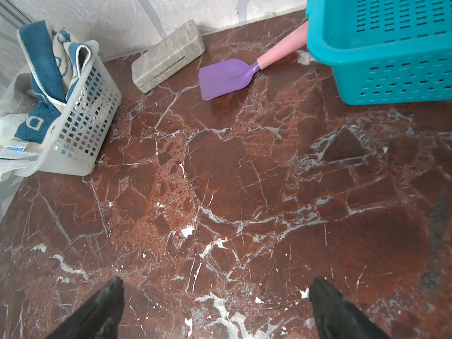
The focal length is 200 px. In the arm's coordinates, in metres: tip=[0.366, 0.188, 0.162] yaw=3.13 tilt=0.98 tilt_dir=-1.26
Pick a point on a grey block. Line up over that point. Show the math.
Grey block: at (181, 46)
Going straight down, the gripper lands at: (272, 279)
Gap right in the image ≈ -0.116 m
Gap up in the image ≈ 0.374 m
Image right, in the arm's axes = (cos(yaw), sin(yaw)) = (cos(3.13), sin(3.13)) = (-1.000, 0.012)
Image up, in the arm's axes = (-sin(yaw), cos(yaw)) = (-0.012, -1.000)
Move = gap right × image right + gap up × image up = -0.116 × (-1.000, 0.012) + 0.374 × (-0.012, -1.000) = (0.112, -0.375) m
Goal = tip + move = (0.366, 0.188) + (0.112, -0.375) = (0.478, -0.187) m
Length of the move = √(0.112² + (-0.375)²) = 0.391 m
Already lined up (within 0.02 m)? 0.391 ≥ 0.02, so no
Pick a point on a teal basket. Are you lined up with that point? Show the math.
Teal basket: at (408, 46)
Going straight down, the gripper lands at: (272, 279)
Gap right in the image ≈ 0.131 m
Gap up in the image ≈ 0.140 m
Image right, in the arm's axes = (cos(yaw), sin(yaw)) = (cos(3.13), sin(3.13)) = (-1.000, 0.012)
Image up, in the arm's axes = (-sin(yaw), cos(yaw)) = (-0.012, -1.000)
Move = gap right × image right + gap up × image up = 0.131 × (-1.000, 0.012) + 0.140 × (-0.012, -1.000) = (-0.133, -0.138) m
Goal = tip + move = (0.366, 0.188) + (-0.133, -0.138) = (0.233, 0.050) m
Length of the move = √((-0.133)² + (-0.138)²) = 0.192 m
Lined up (within 0.02 m)? 0.192 ≥ 0.02, so no
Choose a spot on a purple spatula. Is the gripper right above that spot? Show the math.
Purple spatula: at (227, 76)
Going straight down, the gripper lands at: (272, 279)
Gap right in the image ≈ -0.033 m
Gap up in the image ≈ 0.280 m
Image right, in the arm's axes = (cos(yaw), sin(yaw)) = (cos(3.13), sin(3.13)) = (-1.000, 0.012)
Image up, in the arm's axes = (-sin(yaw), cos(yaw)) = (-0.012, -1.000)
Move = gap right × image right + gap up × image up = -0.033 × (-1.000, 0.012) + 0.280 × (-0.012, -1.000) = (0.030, -0.280) m
Goal = tip + move = (0.366, 0.188) + (0.030, -0.280) = (0.396, -0.092) m
Length of the move = √(0.030² + (-0.280)²) = 0.282 m
Lined up (within 0.02 m)? 0.282 ≥ 0.02, so no
